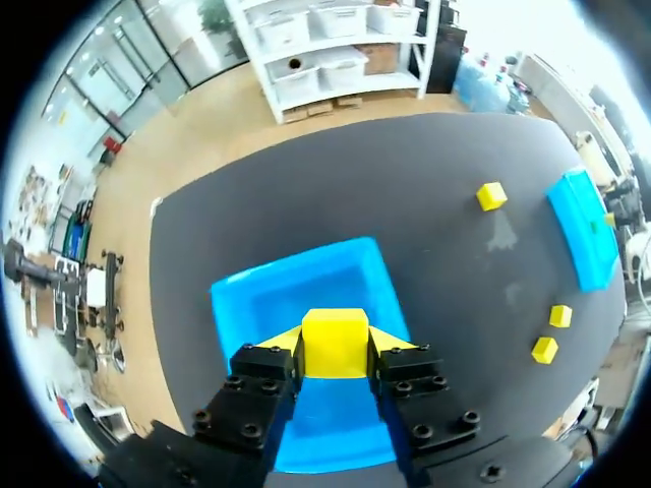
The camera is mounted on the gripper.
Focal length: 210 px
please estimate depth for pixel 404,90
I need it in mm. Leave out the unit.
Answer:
1343
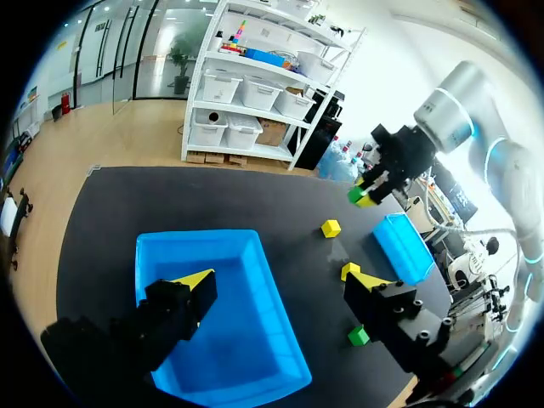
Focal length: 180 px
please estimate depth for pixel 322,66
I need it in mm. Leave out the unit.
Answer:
1107
